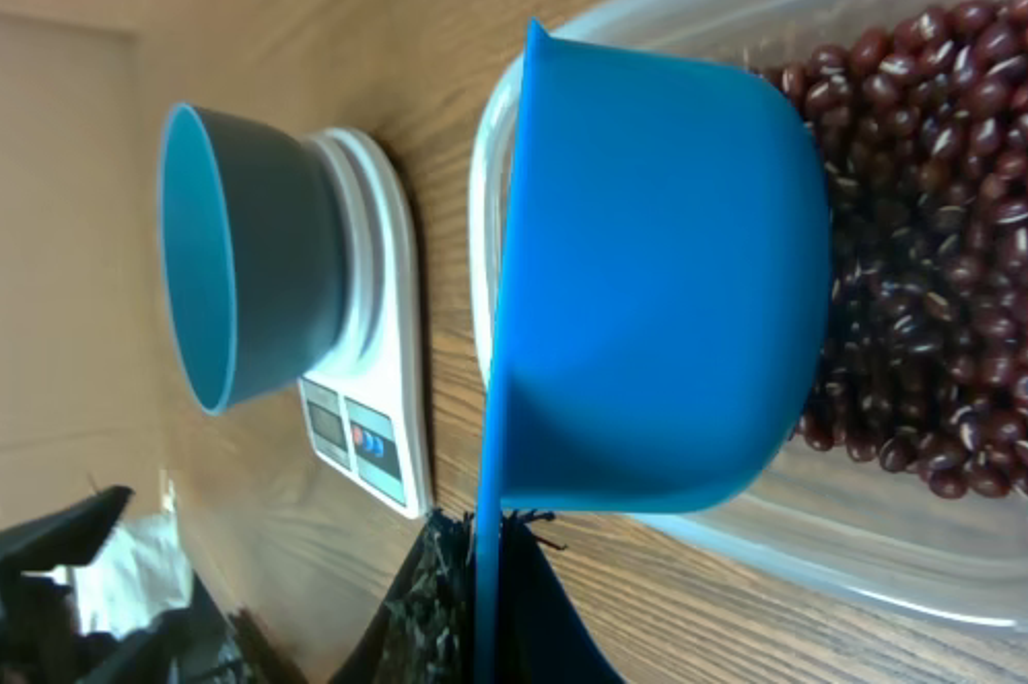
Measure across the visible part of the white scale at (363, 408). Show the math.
Real span ≈ 21.5 cm
Opposite edges: (346, 131), (368, 489)
Span in pixels = √((368 - 346)² + (489 - 131)²) = 359 px
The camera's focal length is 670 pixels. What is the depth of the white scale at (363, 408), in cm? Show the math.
Distance = focal length · real span / span in pixels = 670 · 21.5 / 359 = 40.1 cm
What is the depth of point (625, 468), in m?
0.095
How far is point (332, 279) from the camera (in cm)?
33.6
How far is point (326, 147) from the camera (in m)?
0.364
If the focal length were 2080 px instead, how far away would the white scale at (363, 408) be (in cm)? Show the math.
Distance = focal length · real span / span in pixels = 2080 · 21.5 / 359 = 124.6 cm
